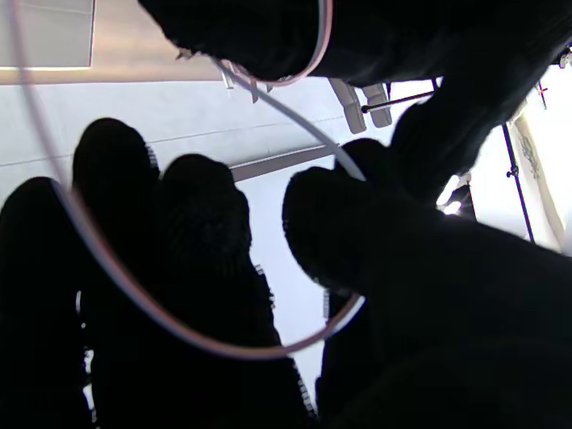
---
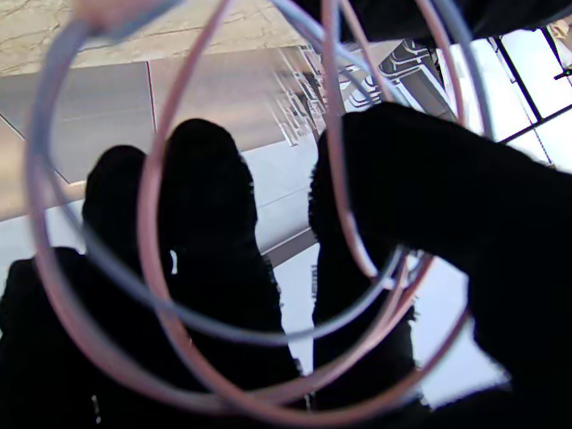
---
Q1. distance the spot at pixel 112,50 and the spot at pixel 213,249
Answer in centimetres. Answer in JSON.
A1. {"value_cm": 41.5}

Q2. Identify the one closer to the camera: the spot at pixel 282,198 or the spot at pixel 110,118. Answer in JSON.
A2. {"value": "spot at pixel 110,118"}

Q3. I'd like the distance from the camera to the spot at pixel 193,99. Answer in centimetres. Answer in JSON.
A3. {"value_cm": 59.4}

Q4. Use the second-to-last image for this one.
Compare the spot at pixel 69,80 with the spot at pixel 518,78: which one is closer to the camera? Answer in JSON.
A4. {"value": "spot at pixel 518,78"}

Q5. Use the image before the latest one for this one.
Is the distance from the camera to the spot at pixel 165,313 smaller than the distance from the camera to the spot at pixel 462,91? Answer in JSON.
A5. {"value": true}

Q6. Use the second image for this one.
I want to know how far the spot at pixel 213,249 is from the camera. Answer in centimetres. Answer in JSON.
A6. {"value_cm": 9.1}

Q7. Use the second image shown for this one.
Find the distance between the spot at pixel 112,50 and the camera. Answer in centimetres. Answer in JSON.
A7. {"value_cm": 42.8}

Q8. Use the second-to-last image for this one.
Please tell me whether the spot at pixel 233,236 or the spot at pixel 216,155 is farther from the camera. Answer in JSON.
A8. {"value": "spot at pixel 216,155"}

